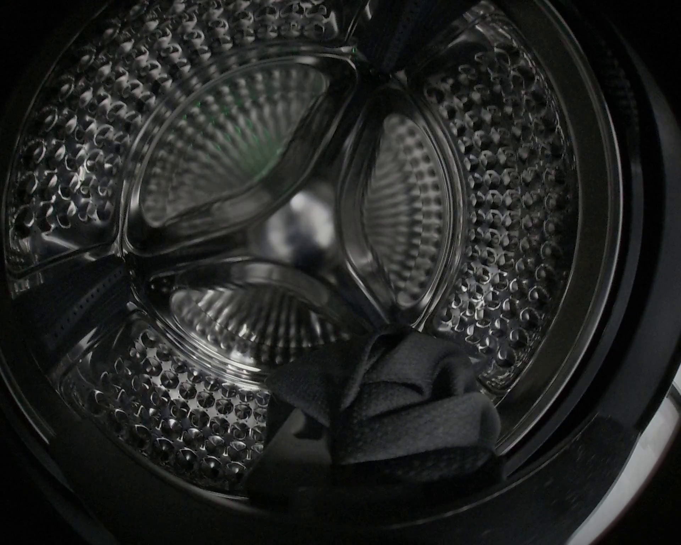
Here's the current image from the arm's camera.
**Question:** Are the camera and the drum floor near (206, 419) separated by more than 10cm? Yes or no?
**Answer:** Yes.

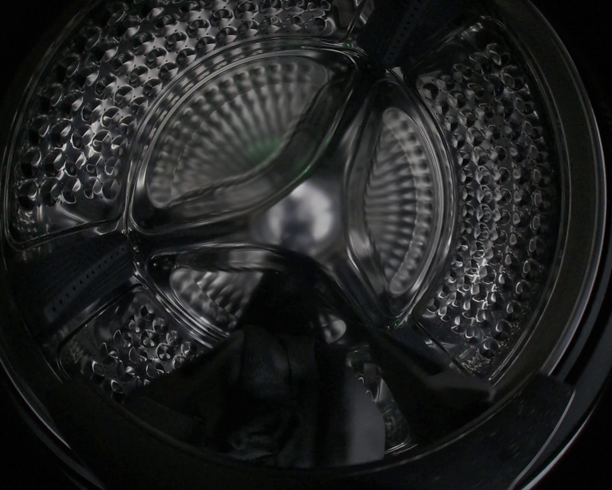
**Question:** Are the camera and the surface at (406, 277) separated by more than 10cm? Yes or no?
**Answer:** Yes.

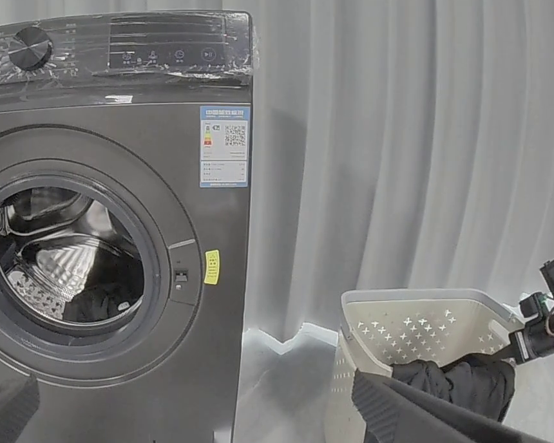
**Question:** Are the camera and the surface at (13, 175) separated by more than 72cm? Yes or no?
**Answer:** No.

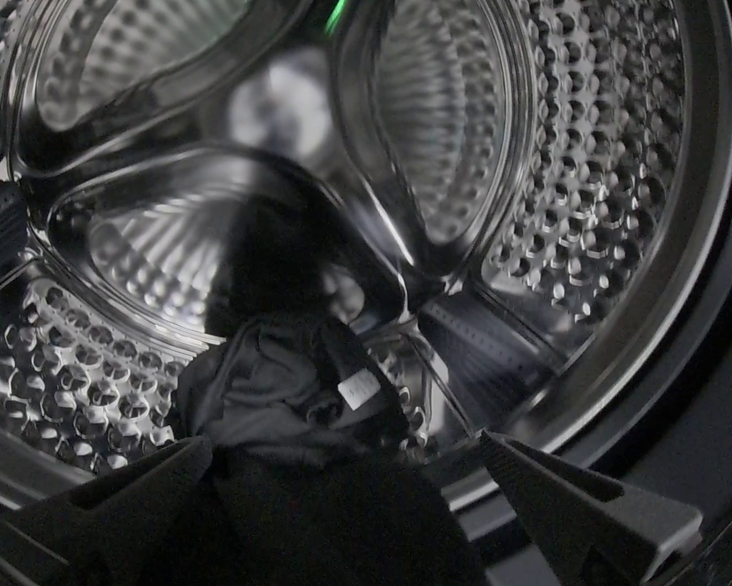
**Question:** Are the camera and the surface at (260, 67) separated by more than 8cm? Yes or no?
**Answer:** Yes.

